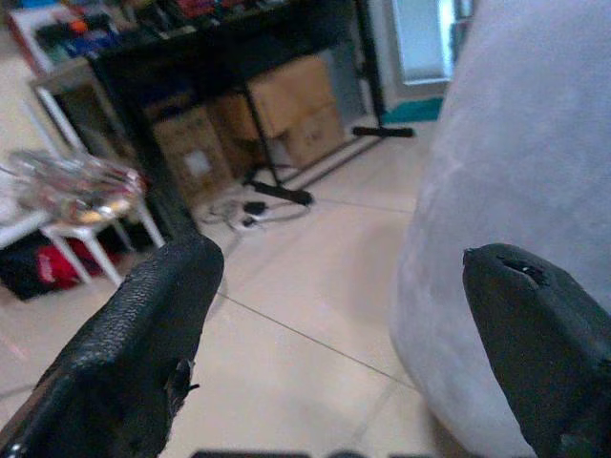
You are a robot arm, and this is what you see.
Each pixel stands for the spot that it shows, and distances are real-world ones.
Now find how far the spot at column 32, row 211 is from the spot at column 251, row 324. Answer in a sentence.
In the real scene, the spot at column 251, row 324 and the spot at column 32, row 211 are separated by 933 mm, point to point.
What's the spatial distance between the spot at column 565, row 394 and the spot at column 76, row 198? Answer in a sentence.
The segment joining the spot at column 565, row 394 and the spot at column 76, row 198 has a length of 1289 mm.
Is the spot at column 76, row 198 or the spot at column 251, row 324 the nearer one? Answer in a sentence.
Of the spot at column 76, row 198 and the spot at column 251, row 324, the shallower in depth is the spot at column 251, row 324.
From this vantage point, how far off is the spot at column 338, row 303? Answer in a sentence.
The spot at column 338, row 303 is at a depth of 942 mm.
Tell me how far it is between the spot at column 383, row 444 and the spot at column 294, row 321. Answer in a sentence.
From the spot at column 383, row 444 to the spot at column 294, row 321 it is 352 mm.
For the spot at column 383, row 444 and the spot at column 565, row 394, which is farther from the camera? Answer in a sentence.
From the camera's viewpoint, the farther of the spot at column 383, row 444 and the spot at column 565, row 394 is the spot at column 383, row 444.
